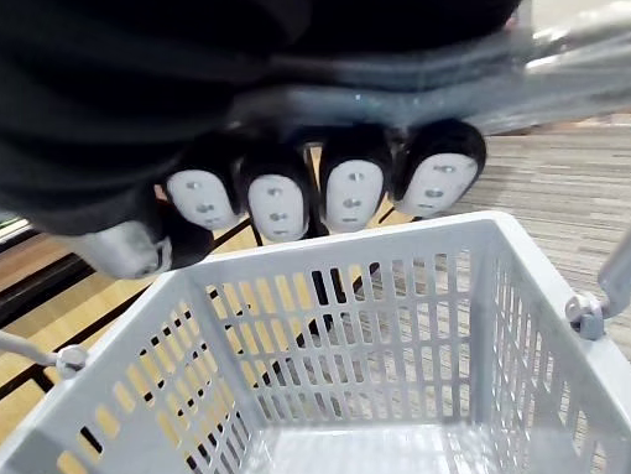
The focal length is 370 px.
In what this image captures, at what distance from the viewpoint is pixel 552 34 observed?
7.0 cm

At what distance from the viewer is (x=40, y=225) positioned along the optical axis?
6.9cm

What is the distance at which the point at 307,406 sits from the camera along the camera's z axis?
1.164 feet

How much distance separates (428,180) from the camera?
0.087 meters

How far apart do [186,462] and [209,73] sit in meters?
0.294

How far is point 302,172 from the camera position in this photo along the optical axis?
0.267ft

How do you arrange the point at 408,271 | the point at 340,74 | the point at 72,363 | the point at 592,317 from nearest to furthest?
the point at 340,74
the point at 592,317
the point at 72,363
the point at 408,271

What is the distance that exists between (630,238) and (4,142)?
16.9 centimetres

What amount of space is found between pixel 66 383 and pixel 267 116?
0.689ft

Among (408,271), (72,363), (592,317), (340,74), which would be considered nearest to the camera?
(340,74)

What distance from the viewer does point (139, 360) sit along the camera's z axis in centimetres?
24.2

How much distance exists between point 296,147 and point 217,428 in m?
0.303

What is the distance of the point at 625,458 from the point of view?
112 mm

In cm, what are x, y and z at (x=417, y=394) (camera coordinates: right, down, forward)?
(8.8, 13.7, 33.5)

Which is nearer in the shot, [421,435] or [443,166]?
[443,166]

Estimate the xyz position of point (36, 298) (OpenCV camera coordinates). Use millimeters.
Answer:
(-403, 89, 507)

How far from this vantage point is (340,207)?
0.299ft

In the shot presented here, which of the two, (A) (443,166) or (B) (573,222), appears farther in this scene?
(B) (573,222)

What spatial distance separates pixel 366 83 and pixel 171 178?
44 mm

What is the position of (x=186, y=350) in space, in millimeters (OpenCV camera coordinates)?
(-111, 98, 314)

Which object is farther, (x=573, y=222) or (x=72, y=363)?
(x=573, y=222)

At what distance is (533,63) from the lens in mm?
71

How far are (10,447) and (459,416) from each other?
31.6 centimetres
